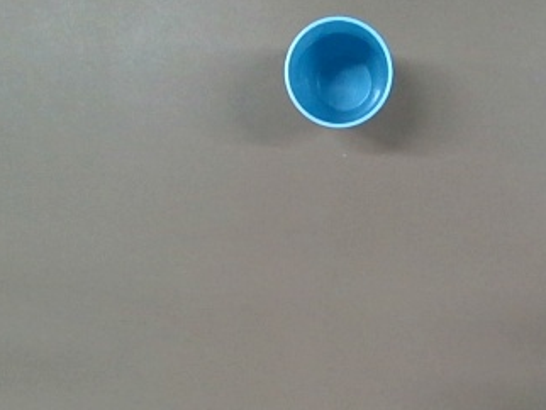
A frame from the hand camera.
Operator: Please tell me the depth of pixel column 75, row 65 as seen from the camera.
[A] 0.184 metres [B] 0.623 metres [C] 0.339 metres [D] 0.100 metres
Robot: [B]
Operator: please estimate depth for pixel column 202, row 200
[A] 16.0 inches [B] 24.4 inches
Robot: [B]
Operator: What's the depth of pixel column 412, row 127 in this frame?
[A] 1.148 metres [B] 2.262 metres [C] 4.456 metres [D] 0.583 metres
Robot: [D]
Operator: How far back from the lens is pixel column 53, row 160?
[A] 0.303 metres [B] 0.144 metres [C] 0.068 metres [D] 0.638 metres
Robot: [D]
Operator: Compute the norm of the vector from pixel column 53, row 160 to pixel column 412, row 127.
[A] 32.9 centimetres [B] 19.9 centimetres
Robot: [A]
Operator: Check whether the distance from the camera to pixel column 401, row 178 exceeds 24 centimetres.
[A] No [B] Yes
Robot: [B]
